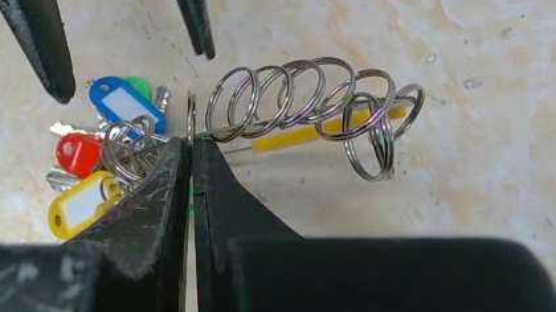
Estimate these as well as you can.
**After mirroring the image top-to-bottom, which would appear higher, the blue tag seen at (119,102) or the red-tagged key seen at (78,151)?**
the red-tagged key

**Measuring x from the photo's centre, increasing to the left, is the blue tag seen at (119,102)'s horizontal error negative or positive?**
positive

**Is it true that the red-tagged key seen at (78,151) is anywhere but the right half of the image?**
yes

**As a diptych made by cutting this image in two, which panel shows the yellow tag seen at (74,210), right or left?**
left

